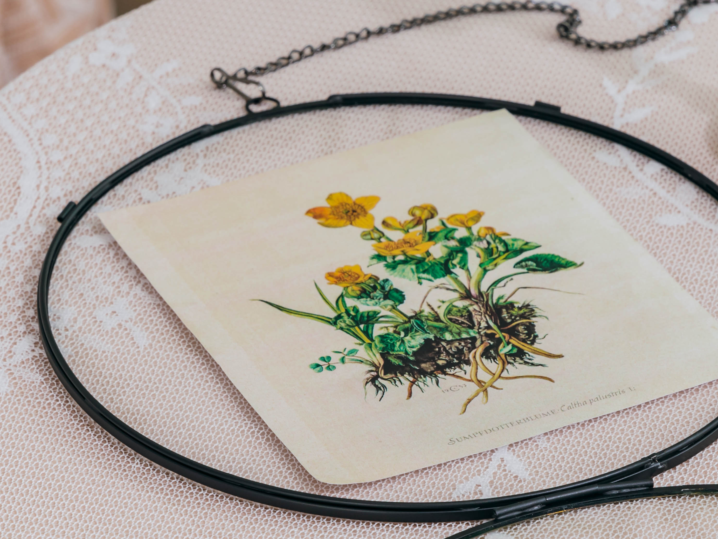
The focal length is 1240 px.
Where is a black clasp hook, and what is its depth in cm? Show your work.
Position in the image: (244, 81)
Endpoints: (211, 70), (278, 106)
Size in the image = sqrt((278 - 211)**2 + (106 - 70)**2) = 76 px
Real size ~ 2.1 cm
Distance = focal length * real size / size in the image = 1240 * 2.1 / 76 = 34.3 cm
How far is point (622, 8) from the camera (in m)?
0.371
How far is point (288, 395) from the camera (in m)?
0.267
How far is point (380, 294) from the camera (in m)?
0.286
